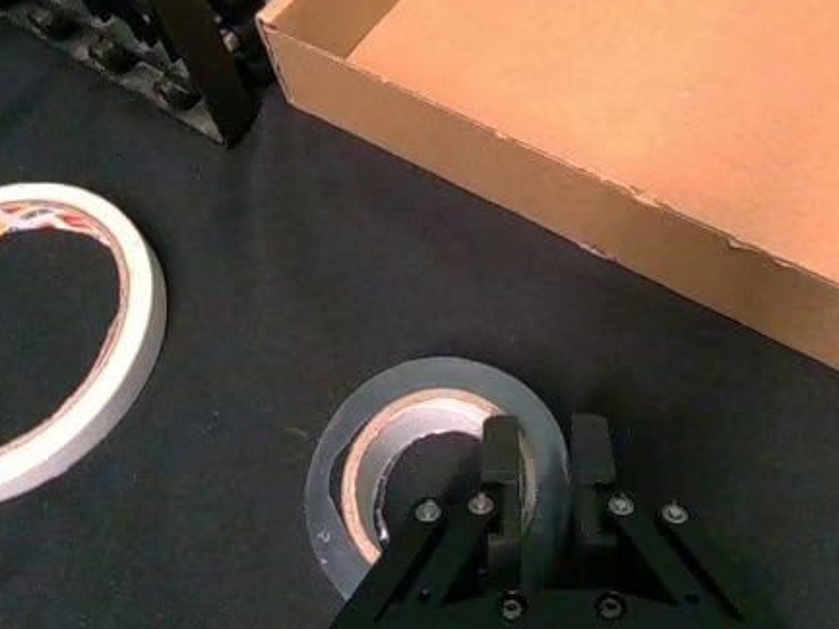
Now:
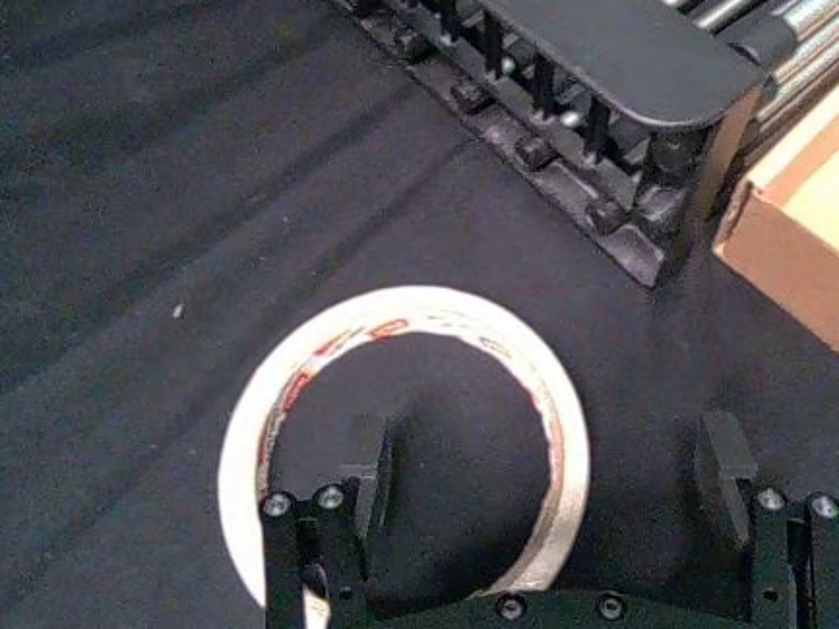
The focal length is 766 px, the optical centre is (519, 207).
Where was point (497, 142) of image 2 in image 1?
[86, 58]
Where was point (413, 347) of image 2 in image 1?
[11, 247]
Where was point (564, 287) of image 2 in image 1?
[150, 162]
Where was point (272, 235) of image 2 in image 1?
out of view
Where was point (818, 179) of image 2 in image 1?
[382, 25]
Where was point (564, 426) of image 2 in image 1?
[129, 264]
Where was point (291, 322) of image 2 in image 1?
out of view
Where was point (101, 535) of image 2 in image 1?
out of view
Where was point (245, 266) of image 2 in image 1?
out of view
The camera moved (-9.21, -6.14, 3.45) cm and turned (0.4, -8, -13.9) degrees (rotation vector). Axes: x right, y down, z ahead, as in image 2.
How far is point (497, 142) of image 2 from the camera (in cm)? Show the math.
Same point in image 1: (86, 58)
Lens distortion: small
Without the rotation = (86, 58) rotated by (-0.4, 8, 13.9) degrees = (261, -9)
Parallax in x = 261 − 497 = -236 px
Pixels from centre = 261 − 519 = -258 px
Depth = (focal length × move right − pixels from centre × move ahead) / parallax = (766 × (-9.21) − (-258) × 3.45) / (-236) = (-7054.86 − (-890.1)) / (-236) = -6164.76 / (-236) = 26.1 cm
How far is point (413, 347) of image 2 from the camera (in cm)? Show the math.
Same point in image 1: (11, 247)
Lens distortion: small
Without the rotation = (11, 247) rotated by (-0.4, 8, 13.9) degrees = (156, 148)
Parallax in x = 156 − 413 = -257 px
Pixels from centre = 156 − 519 = -363 px
Depth = (focal length × move right − pixels from centre × move ahead) / parallax = (766 × (-9.21) − (-363) × 3.45) / (-257) = (-7054.86 − (-1252.35)) / (-257) = -5802.51 / (-257) = 22.6 cm
